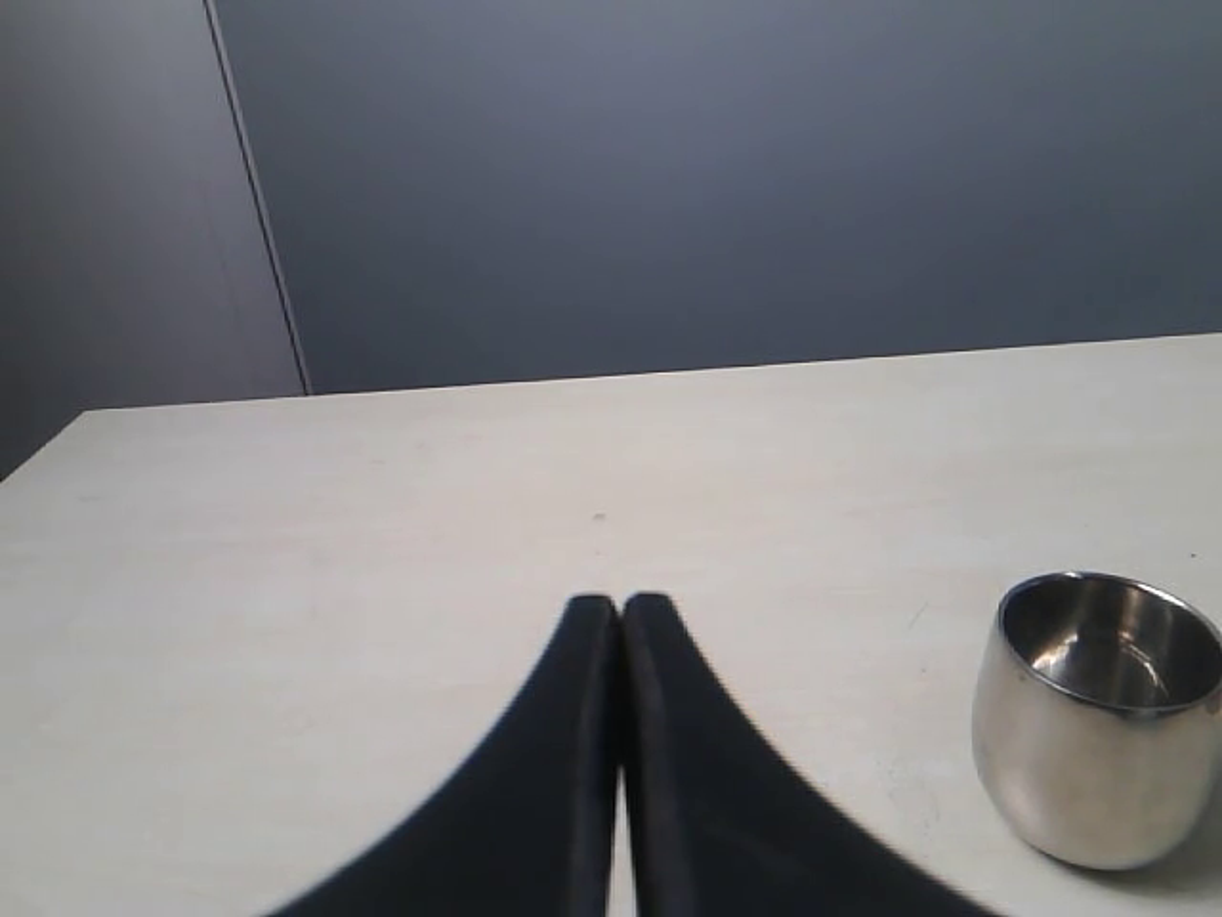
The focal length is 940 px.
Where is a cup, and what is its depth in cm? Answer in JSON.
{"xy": [1104, 719], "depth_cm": 29.9}
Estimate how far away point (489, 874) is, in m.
0.062
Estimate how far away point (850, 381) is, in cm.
71.0
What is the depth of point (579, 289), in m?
0.968
